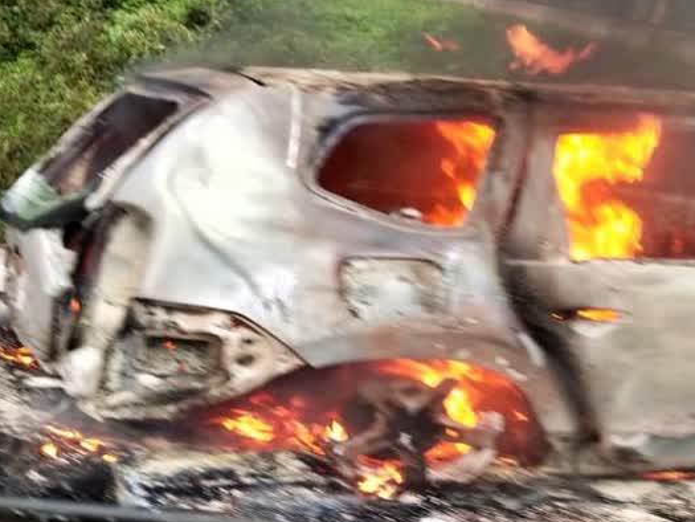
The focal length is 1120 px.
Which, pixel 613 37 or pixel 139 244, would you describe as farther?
pixel 613 37

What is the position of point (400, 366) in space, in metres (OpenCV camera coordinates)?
(0.17, 0.34, 3.61)

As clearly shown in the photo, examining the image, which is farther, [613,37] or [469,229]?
[613,37]

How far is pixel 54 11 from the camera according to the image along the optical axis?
10.8 metres

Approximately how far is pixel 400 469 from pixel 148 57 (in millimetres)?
7144

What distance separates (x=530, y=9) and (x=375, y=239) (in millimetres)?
4101

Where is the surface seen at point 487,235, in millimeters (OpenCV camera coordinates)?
(451, -83, 3608)

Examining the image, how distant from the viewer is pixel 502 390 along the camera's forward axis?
143 inches

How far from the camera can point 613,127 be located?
3799 mm

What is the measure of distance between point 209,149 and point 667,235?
1.57m

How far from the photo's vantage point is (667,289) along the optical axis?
3656mm

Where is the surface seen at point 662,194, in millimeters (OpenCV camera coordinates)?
(1078, -229, 3838)

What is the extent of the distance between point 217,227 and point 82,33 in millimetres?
7381

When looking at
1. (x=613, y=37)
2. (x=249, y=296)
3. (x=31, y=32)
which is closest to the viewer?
(x=249, y=296)

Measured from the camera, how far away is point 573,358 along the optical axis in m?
3.57

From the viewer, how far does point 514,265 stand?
3590 mm

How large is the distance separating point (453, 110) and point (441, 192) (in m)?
0.30

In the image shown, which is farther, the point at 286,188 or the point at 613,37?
the point at 613,37

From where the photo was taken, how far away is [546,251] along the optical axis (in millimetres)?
3637

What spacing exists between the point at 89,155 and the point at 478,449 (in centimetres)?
173

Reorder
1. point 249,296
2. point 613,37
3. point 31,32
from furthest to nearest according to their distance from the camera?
point 31,32 > point 613,37 > point 249,296

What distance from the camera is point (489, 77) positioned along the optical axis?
4.67 metres

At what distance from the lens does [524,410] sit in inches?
144
